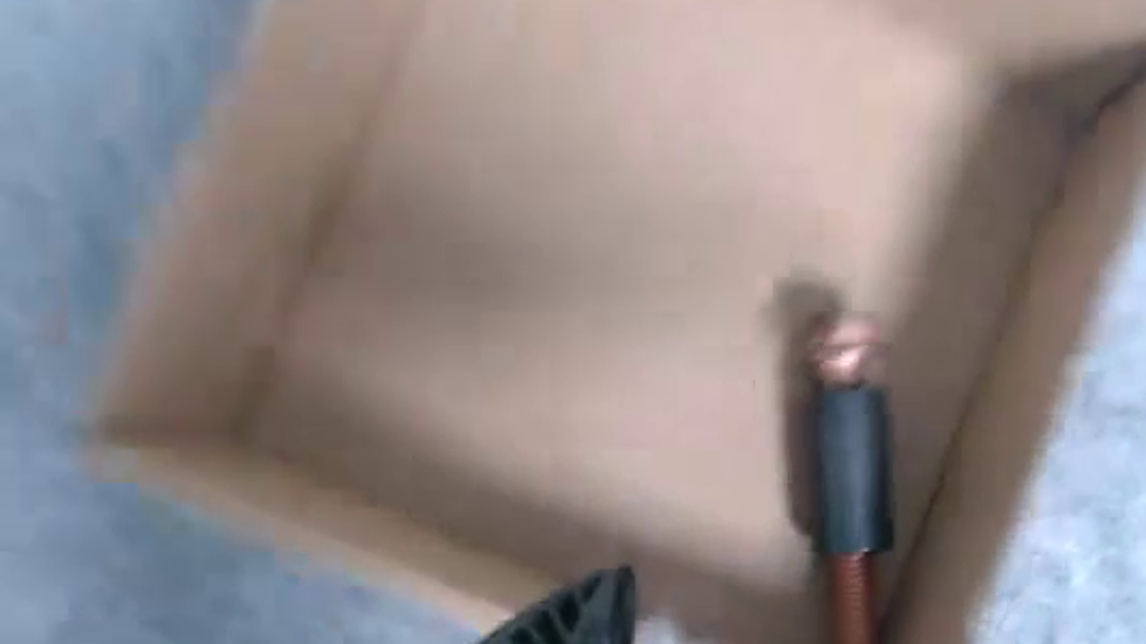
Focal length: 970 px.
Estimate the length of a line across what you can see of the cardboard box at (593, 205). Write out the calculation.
True size ≈ 15.9 cm
Opposite edges: (239, 70), (1061, 385)
Size in the image = √((1061 − 239)² + (385 − 70)²) = 880 px
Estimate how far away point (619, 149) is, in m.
0.224
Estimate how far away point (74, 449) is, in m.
0.218
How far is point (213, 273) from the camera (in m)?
0.180
